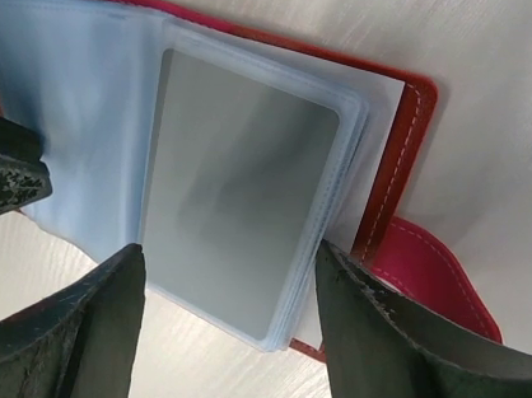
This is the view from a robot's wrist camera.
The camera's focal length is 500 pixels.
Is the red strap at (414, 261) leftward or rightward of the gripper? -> Right, judging by the image.
